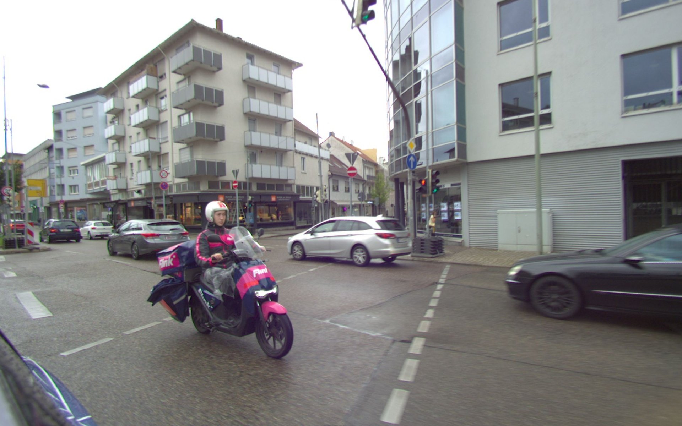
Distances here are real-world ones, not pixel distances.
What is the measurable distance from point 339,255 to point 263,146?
22.6 metres

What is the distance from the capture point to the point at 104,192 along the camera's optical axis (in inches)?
1794

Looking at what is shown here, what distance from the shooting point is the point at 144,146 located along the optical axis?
32552 millimetres

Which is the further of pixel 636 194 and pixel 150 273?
pixel 636 194

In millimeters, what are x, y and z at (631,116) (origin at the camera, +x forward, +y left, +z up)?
(10963, -9134, 2861)

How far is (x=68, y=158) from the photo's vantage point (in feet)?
180

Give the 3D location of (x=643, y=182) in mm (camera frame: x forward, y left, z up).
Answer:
(13384, -11607, 1086)

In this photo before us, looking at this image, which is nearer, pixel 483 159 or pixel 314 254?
pixel 314 254

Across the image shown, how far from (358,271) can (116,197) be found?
4052 cm

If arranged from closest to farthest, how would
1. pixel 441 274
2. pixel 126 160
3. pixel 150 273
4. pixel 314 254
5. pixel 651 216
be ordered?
pixel 441 274 → pixel 150 273 → pixel 314 254 → pixel 651 216 → pixel 126 160

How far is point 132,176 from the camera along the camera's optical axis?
37.8m

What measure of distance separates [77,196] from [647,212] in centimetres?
6543

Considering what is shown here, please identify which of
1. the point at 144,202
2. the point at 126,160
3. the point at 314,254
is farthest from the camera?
the point at 126,160

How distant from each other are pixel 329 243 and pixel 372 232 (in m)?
1.55

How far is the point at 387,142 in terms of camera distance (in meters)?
22.4

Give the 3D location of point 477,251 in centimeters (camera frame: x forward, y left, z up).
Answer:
(1352, -542, -148)

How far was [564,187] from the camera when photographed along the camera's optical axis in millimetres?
12312

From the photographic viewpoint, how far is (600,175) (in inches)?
458

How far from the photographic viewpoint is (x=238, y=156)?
3068 cm

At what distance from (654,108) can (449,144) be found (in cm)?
607

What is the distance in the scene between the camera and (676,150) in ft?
34.3

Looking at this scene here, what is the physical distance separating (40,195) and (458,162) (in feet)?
229

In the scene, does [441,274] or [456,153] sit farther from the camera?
[456,153]
